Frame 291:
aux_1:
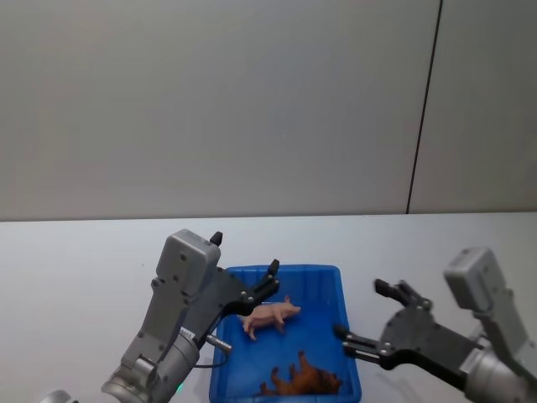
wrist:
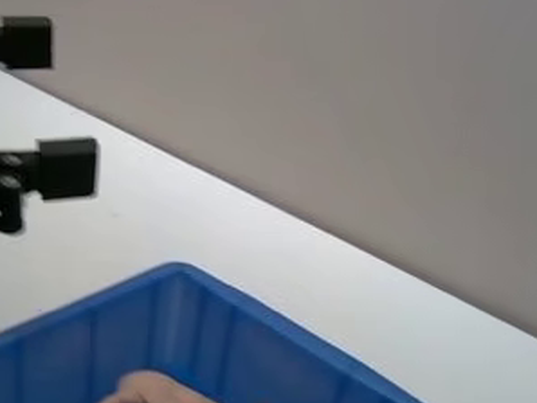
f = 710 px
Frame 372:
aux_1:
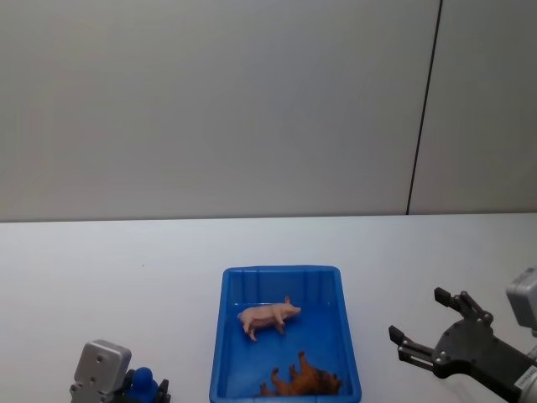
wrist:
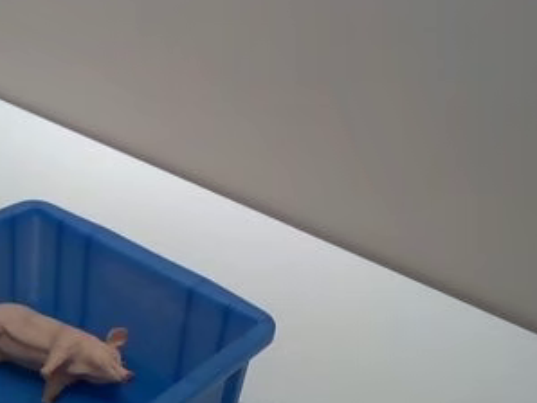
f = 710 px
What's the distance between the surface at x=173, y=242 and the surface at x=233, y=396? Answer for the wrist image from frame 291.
Approximately 7.8 inches.
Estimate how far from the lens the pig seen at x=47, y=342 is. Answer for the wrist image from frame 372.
Its depth is about 14.7 inches.
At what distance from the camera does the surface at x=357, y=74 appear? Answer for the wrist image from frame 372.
Around 22.4 inches.
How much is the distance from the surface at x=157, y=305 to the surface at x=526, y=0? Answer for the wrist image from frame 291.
I get 12.7 inches.
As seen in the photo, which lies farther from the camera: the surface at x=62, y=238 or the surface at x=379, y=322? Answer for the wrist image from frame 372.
the surface at x=379, y=322
